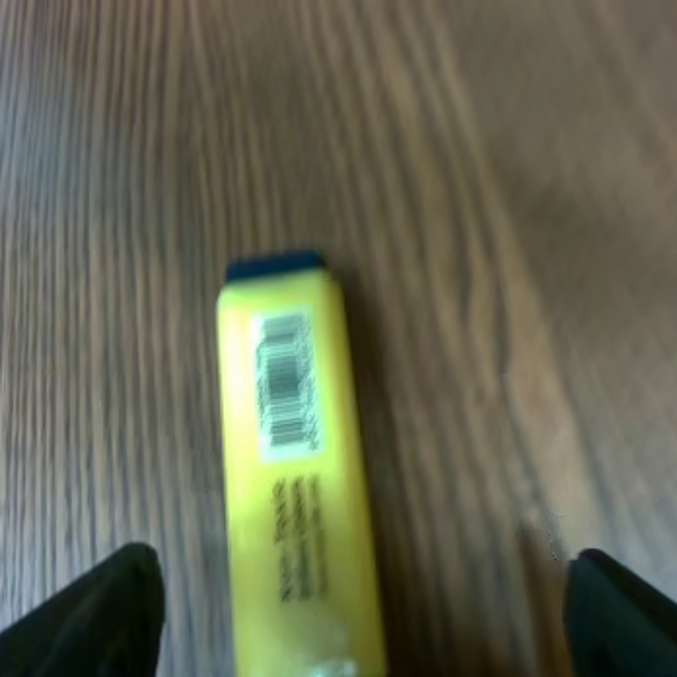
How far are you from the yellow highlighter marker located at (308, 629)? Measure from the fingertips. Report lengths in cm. 1.5
